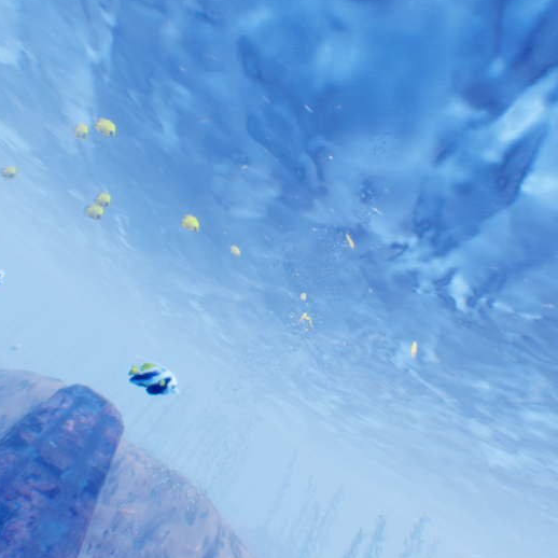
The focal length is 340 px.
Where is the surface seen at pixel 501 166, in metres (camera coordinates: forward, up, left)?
(7.94, 2.73, -5.40)

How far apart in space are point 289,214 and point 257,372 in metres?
28.6

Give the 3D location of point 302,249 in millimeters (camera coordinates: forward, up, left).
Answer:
(15457, 1354, -1092)

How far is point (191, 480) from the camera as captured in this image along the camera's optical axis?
35.5 ft

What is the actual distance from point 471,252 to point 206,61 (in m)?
10.1

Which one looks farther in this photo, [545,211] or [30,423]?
[545,211]

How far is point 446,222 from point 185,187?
12.1 meters

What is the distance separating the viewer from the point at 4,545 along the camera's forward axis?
5.70 m

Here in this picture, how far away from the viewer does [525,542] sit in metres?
33.4

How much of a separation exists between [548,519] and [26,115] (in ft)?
145

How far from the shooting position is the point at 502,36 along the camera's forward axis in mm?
6142

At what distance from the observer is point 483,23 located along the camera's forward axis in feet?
20.2

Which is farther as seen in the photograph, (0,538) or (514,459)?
(514,459)

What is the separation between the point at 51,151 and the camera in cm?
2269

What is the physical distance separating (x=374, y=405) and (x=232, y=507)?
88.0ft

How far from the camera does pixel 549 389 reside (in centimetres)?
1335

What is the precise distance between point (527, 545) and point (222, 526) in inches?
1607

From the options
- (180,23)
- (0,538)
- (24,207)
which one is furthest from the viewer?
(24,207)

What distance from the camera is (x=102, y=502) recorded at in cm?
881

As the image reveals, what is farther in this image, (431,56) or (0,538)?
(431,56)

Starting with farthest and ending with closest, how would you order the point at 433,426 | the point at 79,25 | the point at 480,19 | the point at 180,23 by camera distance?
the point at 433,426
the point at 79,25
the point at 180,23
the point at 480,19

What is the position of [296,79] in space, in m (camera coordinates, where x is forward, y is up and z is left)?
(9.22, 5.46, -0.51)

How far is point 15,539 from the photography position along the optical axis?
19.2 feet
